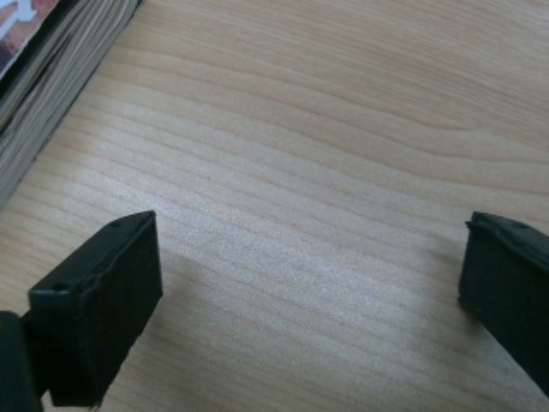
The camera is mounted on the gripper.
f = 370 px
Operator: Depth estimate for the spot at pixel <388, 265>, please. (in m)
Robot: 0.110
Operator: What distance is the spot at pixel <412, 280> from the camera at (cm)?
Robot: 10.8
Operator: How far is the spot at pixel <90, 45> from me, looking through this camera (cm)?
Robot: 13.8
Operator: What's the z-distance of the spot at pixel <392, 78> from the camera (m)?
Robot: 0.134
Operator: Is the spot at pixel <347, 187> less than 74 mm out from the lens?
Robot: No
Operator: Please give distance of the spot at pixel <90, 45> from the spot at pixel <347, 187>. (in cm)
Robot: 10.8
